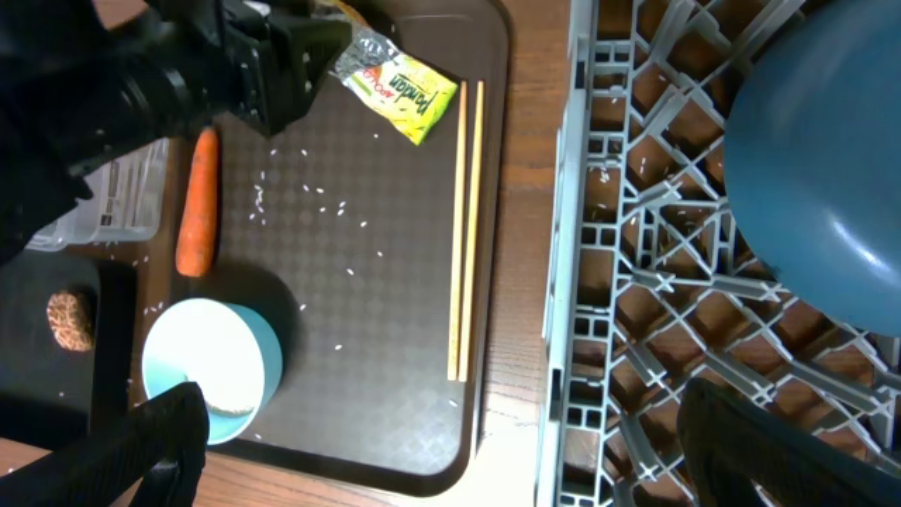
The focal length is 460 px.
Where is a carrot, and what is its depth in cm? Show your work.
Location: (194, 247)
Edge pixels: (190, 276), (215, 129)
Span in pixels = sqrt((215 - 190)^2 + (276 - 129)^2) = 149 px
Real span: about 13.6 cm
Distance from the camera = focal length * real span / span in pixels = 460 * 13.6 / 149 = 42.0 cm
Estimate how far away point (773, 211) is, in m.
0.239
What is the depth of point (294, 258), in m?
0.405
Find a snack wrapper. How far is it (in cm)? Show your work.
Location: (396, 83)
Edge pixels: (354, 92), (391, 41)
Span in pixels = sqrt((391 - 354)^2 + (92 - 41)^2) = 63 px
Real span: about 5.1 cm
Distance from the camera = focal length * real span / span in pixels = 460 * 5.1 / 63 = 37.2 cm
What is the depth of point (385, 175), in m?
0.385
